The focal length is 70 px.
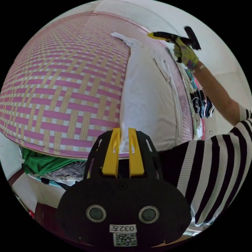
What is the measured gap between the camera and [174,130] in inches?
17.65

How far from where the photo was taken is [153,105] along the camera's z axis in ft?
1.115

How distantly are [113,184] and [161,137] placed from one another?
0.374 m

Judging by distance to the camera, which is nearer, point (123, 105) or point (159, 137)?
point (123, 105)

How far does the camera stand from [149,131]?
31.9 centimetres

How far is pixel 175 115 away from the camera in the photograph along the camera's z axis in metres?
0.468

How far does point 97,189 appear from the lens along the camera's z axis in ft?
0.138

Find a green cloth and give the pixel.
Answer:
(39,162)

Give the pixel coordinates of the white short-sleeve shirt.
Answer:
(149, 100)

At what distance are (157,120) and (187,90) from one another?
119.1cm

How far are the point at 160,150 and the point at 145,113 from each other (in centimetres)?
22.0

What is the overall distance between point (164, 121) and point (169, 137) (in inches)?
4.31

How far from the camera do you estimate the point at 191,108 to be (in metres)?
0.852

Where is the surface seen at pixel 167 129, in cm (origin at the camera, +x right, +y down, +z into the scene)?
(24.3, 0.5, 40.3)

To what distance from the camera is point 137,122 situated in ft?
0.936

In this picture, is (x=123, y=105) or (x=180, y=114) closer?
(x=123, y=105)

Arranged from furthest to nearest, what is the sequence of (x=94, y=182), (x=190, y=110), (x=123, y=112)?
(x=190, y=110) → (x=123, y=112) → (x=94, y=182)

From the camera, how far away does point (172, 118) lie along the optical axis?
1.444ft

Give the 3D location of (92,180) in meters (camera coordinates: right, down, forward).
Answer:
(-0.028, 0.041, 0.048)
